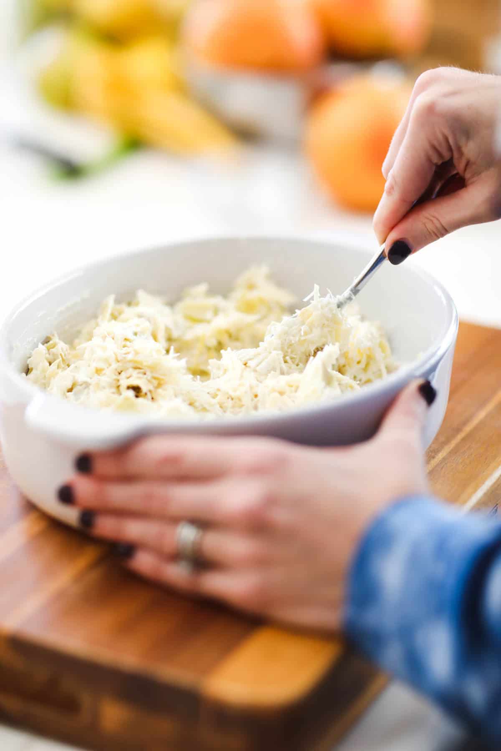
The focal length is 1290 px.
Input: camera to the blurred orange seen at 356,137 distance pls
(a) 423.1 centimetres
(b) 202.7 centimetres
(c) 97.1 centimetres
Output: (c)
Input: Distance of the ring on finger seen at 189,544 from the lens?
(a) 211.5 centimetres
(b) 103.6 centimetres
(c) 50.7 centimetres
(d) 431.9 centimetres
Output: (c)
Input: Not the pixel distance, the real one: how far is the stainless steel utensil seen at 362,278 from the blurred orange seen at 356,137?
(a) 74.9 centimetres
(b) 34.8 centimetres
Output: (b)
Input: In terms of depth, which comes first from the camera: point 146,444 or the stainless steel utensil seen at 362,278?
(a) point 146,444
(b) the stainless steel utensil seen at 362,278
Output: (a)
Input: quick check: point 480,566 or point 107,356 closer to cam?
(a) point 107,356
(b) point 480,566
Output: (b)
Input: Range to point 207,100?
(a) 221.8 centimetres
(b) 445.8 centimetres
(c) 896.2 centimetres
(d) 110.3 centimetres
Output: (d)
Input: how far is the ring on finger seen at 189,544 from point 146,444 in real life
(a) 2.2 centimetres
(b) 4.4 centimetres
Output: (b)
